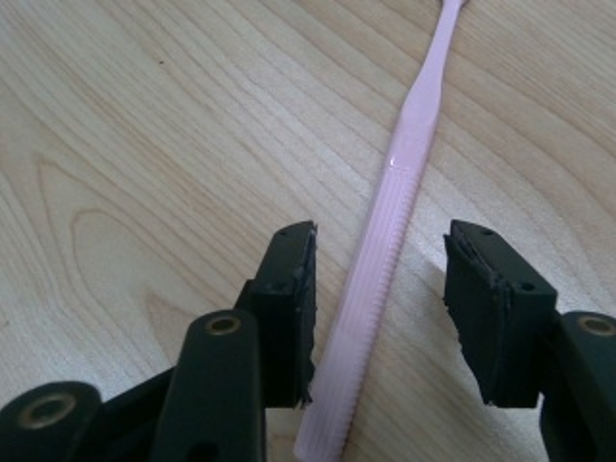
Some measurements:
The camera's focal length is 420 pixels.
the surface at column 25, row 24 z-depth (centimetres) = 18.5
depth order the surface at column 461, row 412 vs the surface at column 541, row 56 - farther = surface at column 541, row 56
the surface at column 251, row 326 z distance from camera (centimetres) = 6.9
depth at the surface at column 601, row 104 (centimetres) = 12.8
range delta the surface at column 199, row 89 minus the surface at column 489, row 414 (centimetres) = 5.0
range the surface at column 461, row 412 to the surface at column 489, row 414 (centimetres) = 0.8
